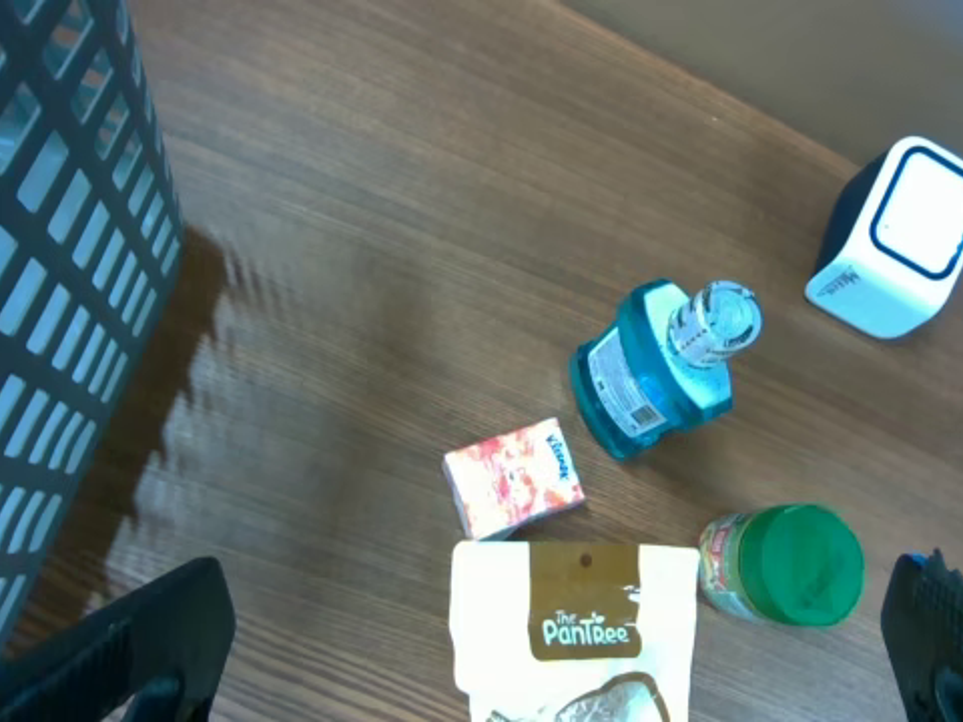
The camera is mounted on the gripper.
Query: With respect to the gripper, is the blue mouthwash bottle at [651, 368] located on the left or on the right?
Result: Right.
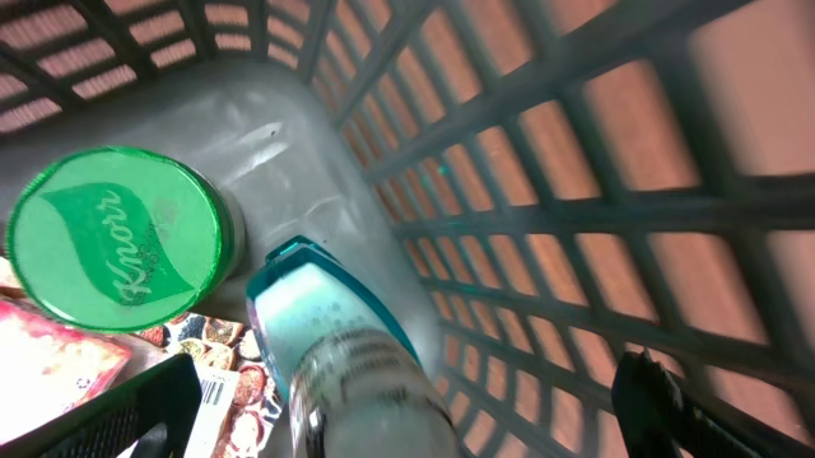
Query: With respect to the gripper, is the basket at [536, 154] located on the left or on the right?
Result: Right.
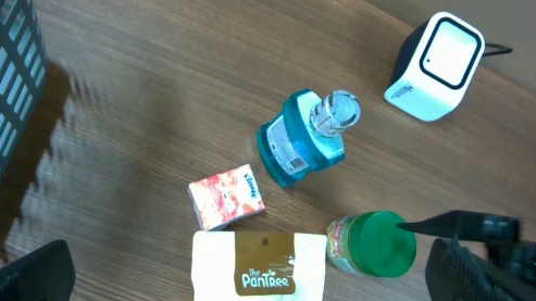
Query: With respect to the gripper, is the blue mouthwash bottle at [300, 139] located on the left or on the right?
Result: Right.
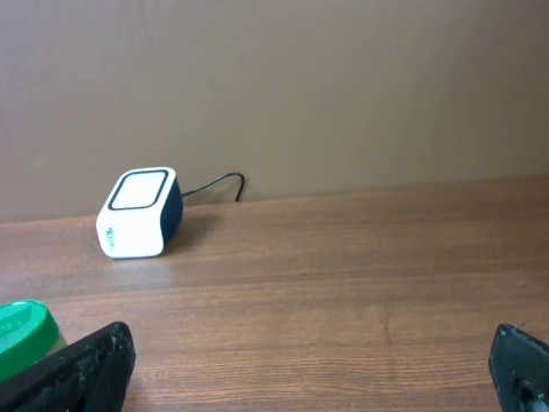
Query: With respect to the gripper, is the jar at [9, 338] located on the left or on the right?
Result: Left.
